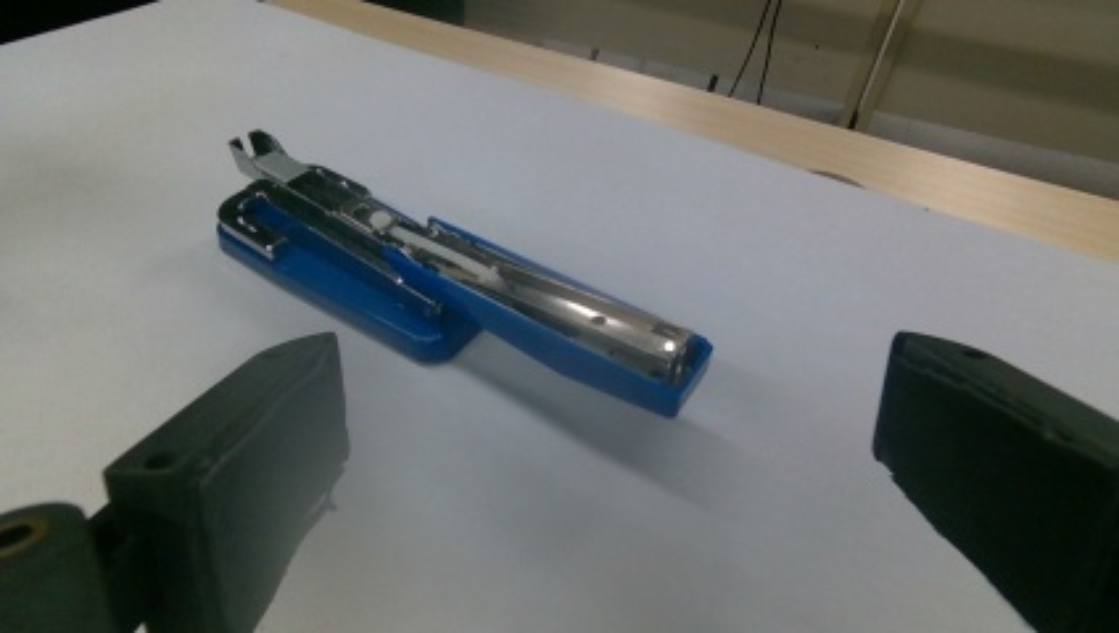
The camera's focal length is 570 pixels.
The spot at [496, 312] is 28 millimetres above the table.
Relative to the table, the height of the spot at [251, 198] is 19 millimetres.
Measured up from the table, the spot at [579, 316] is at 36 millimetres.
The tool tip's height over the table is 70 millimetres.
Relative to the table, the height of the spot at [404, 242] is 30 millimetres.
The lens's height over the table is 157 millimetres.
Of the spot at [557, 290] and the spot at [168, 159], the spot at [168, 159] is lower.
